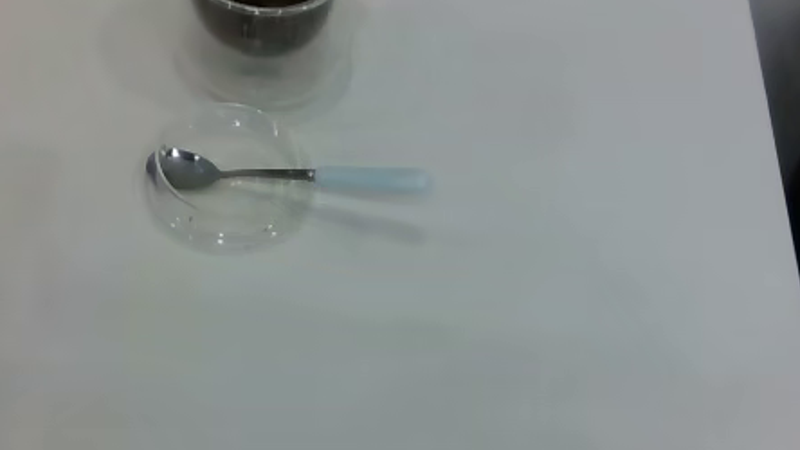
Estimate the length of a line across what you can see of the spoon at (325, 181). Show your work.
Actual span ~ 14.6 cm
Edge pixels: (146, 166), (424, 190)
Apparent span = sqrt((424 - 146)**2 + (190 - 166)**2) = 279 px
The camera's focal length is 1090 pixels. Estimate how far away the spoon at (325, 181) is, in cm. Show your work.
Depth = focal length * actual span / apparent span = 1090 * 14.6 / 279 = 57.0 cm
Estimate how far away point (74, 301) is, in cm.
52.6
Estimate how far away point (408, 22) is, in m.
0.65
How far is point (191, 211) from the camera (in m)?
0.56
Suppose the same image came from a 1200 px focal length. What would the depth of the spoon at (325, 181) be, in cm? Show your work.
Depth = focal length * actual span / apparent span = 1200 * 14.6 / 279 = 62.8 cm
